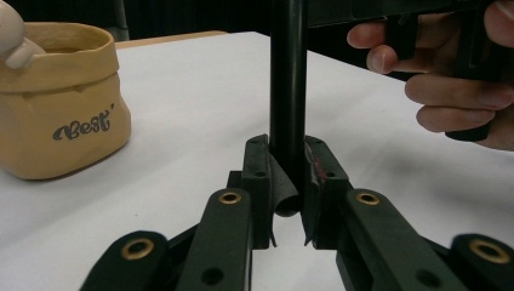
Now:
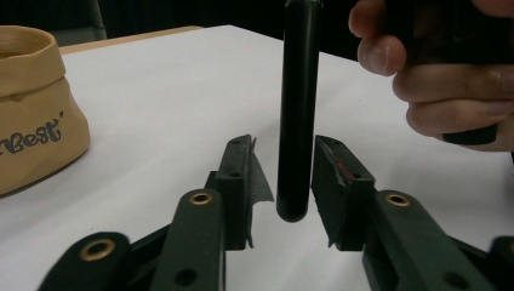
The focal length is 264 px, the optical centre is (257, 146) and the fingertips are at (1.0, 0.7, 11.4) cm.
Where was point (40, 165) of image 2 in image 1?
[90, 152]
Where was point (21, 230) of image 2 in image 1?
[73, 211]
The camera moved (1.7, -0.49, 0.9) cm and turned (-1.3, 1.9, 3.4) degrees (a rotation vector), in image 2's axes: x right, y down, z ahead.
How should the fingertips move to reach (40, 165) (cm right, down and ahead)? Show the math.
Match in image 1: (90, 152)
Lens distortion: small
Corrected for the turn = (90, 152) rotated by (1.3, -1.9, -3.4) degrees = (78, 156)
Shift in x = 78 - 40 = 38 px
Pixels from centre = 78 - 257 = -179 px
Depth = (focal length * move right - pixels from centre * move ahead) / shift = (264 * 1.7 - (-179) * 0.9) / 38 = (448.8 - (-161.1)) / 38 = 609.9 / 38 = 16.1 cm
Right of the camera: about -13.4 cm
Down from the camera: about 1.2 cm
Offset = (right, down, depth) - fingertips = (-13.4, 1.2, 16.1) - (1.0, 0.7, 11.4) = (-14.4, 0.5, 4.7) cm
If I closed now, would that point be between the fingertips? no
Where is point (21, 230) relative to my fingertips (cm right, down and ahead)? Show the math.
Match in image 1: (73, 211)
Lens distortion: small
Corrected for the turn = (73, 211) rotated by (1.3, -1.9, -3.4) degrees = (65, 217)
Shift in x = 65 - 21 = 44 px
Pixels from centre = 65 - 257 = -192 px
Depth = (focal length * move right - pixels from centre * move ahead) / shift = (264 * 1.7 - (-192) * 0.9) / 44 = (448.8 - (-172.8)) / 44 = 621.6 / 44 = 14.1 cm
Right of the camera: about -12.8 cm
Down from the camera: about 4.6 cm
Offset = (right, down, depth) - fingertips = (-12.8, 4.6, 14.1) - (1.0, 0.7, 11.4) = (-13.8, 3.9, 2.7) cm
If I closed now, would that point be between the fingertips? no
